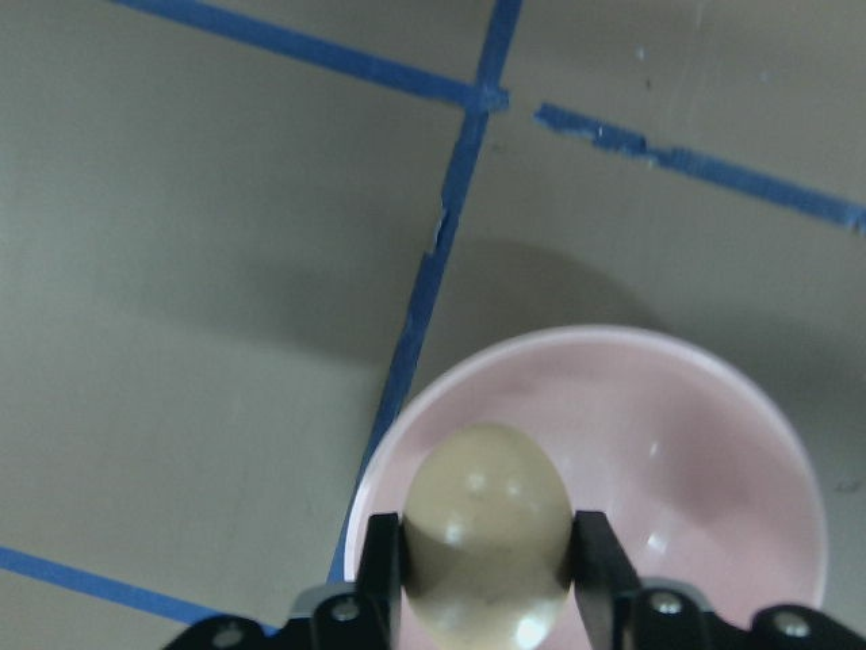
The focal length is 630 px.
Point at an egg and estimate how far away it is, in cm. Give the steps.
Location: (489, 511)
Edges: (405, 536), (568, 536)
Size in the image = 568 - 405 = 163 px
Real size ≈ 3.9 cm
Depth = focal length · real size / size in the image = 630 · 3.9 / 163 = 15.1 cm
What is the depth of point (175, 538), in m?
0.270
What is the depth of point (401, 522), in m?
0.153
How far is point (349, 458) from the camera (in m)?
0.267
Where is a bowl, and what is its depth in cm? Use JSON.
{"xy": [659, 439], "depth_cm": 24.3}
